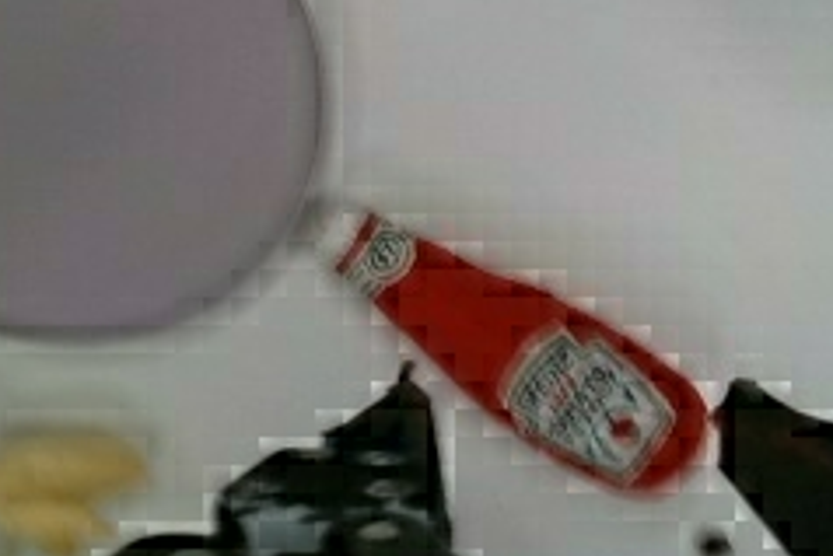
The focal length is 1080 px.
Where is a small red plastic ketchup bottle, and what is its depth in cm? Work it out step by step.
Pixel: (551, 368)
Opposite edges: (327, 222), (688, 462)
Span in pixels = sqrt((688 - 327)^2 + (462 - 222)^2) = 433 px
Real span: about 20.3 cm
Distance = focal length * real span / span in pixels = 1080 * 20.3 / 433 = 50.6 cm
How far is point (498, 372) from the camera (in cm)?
50.9
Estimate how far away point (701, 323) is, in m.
0.531
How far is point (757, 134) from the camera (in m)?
0.537
